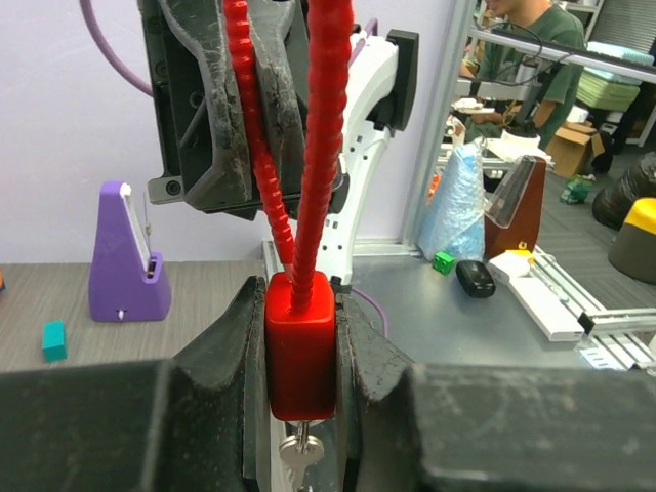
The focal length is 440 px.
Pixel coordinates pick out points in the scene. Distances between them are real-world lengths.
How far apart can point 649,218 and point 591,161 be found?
4.712 ft

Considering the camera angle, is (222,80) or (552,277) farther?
(552,277)

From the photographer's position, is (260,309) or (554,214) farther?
(554,214)

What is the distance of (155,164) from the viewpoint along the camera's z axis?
732 mm

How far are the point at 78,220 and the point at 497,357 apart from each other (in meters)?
0.725

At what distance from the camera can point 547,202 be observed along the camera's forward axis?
3256 millimetres

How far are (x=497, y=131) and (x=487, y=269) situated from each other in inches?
27.84

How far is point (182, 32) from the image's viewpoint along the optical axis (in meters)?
0.137

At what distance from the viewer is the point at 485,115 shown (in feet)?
4.237

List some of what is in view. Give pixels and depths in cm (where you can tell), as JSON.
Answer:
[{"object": "red lock", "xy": [301, 349], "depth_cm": 11.3}, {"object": "small silver key", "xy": [301, 453]}]

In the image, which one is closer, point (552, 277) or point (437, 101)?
point (437, 101)

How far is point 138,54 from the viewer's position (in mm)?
643

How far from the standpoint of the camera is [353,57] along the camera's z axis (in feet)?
1.397

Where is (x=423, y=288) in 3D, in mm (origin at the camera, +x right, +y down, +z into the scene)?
(170, 76, 793)

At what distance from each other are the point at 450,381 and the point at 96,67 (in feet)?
2.461

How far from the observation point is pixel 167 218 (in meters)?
0.786

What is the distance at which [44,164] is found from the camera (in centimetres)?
69.6

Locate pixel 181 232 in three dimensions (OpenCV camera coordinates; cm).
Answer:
(-26.8, -2.5, 80.3)
